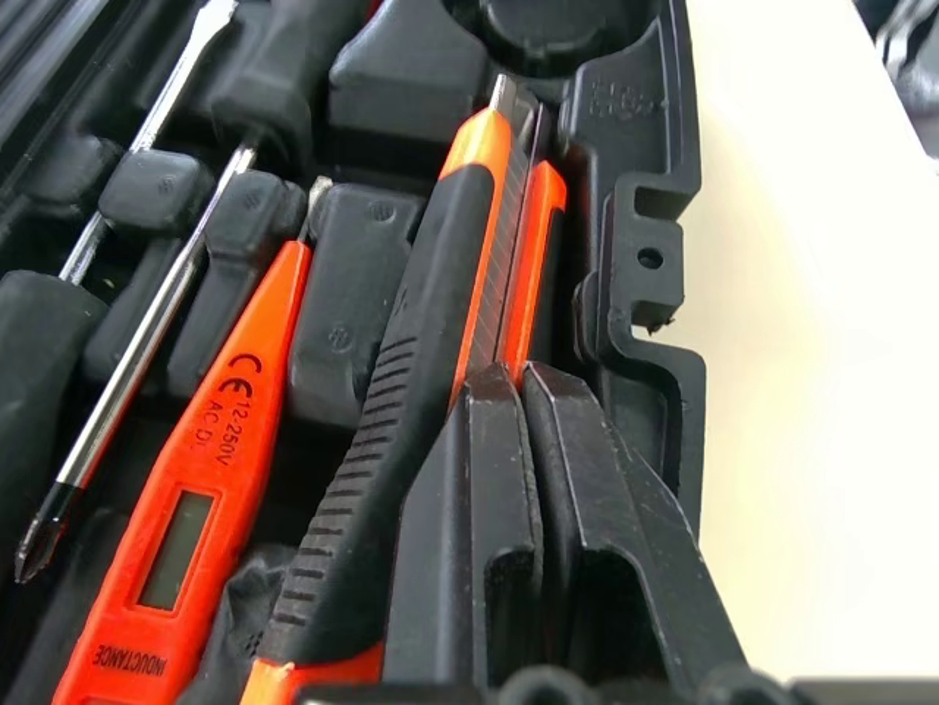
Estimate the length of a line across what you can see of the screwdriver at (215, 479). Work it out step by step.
Physical span ≈ 1.8 cm
Edge pixels: (159, 455), (260, 499)
Apparent span = √((260 - 159)² + (499 - 455)²) = 110 px
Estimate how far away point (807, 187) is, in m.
0.138
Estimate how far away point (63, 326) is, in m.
0.104
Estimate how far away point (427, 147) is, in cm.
13.4
